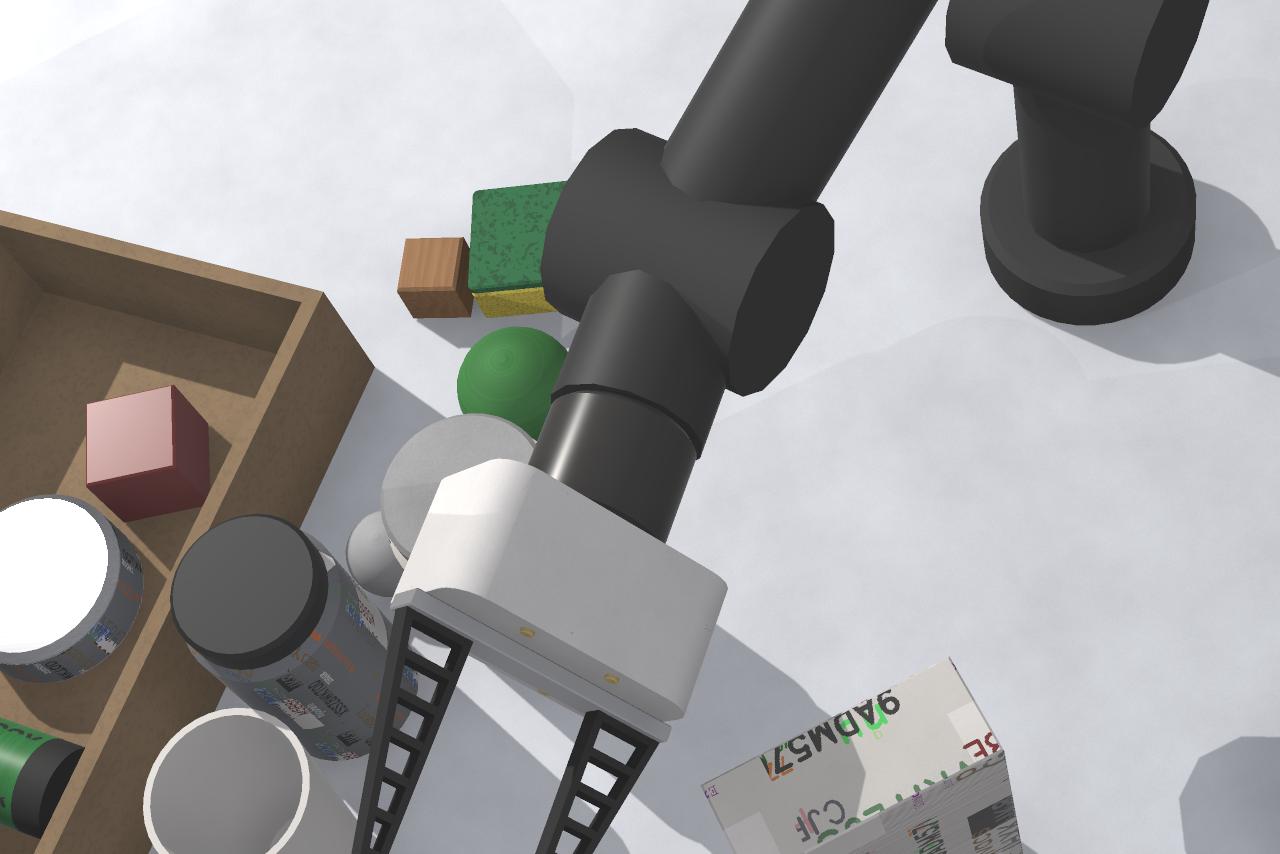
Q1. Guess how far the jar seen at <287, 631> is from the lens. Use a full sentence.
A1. The z-distance from the camera to the jar seen at <287, 631> is 83.1 centimetres.

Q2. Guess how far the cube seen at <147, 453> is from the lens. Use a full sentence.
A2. The z-distance from the camera to the cube seen at <147, 453> is 98.3 centimetres.

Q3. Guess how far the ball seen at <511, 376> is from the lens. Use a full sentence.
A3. The z-distance from the camera to the ball seen at <511, 376> is 95.1 centimetres.

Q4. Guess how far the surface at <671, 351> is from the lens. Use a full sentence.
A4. The z-distance from the camera to the surface at <671, 351> is 71.6 centimetres.

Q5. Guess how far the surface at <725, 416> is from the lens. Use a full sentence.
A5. The z-distance from the camera to the surface at <725, 416> is 98.2 centimetres.

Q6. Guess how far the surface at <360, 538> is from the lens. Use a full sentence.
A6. The z-distance from the camera to the surface at <360, 538> is 95.0 centimetres.

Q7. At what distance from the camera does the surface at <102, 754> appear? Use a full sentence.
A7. The camera sees the surface at <102, 754> at a depth of 89.0 centimetres.

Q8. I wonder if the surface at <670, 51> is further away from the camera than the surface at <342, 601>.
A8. yes

